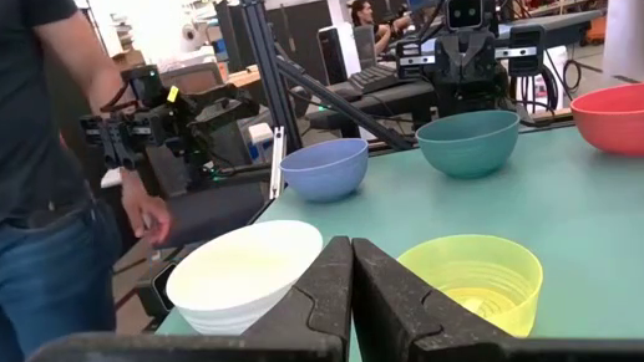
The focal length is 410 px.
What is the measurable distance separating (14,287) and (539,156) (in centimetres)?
81.5

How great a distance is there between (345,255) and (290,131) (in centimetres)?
76.5

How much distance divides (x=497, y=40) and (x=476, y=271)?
0.332 m

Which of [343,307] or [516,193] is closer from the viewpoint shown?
[343,307]

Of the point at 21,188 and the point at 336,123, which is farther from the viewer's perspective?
the point at 336,123

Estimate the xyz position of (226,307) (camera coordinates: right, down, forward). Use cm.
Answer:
(-7.9, 10.4, 32.5)

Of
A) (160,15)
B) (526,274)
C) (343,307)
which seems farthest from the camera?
(160,15)

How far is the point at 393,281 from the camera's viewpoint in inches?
3.00

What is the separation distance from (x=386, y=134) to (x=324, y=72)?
4.671 ft

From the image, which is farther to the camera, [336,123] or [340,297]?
[336,123]

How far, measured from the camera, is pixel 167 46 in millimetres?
4045

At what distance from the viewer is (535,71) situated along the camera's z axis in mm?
531

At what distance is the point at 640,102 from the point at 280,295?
0.610m

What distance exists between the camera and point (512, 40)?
0.529 m

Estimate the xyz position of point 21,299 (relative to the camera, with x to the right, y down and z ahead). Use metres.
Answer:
(-0.450, 0.177, 0.581)

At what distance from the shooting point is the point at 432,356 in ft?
0.171

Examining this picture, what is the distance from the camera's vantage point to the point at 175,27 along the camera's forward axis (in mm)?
4030

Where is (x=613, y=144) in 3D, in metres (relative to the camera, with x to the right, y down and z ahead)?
(0.388, -0.048, 0.540)

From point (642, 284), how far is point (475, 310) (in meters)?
0.134

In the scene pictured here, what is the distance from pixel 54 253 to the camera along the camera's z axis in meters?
0.589

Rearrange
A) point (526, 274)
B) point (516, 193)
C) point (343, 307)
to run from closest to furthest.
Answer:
point (343, 307), point (526, 274), point (516, 193)

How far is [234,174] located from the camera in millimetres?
961

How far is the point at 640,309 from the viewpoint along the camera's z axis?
11.90 inches
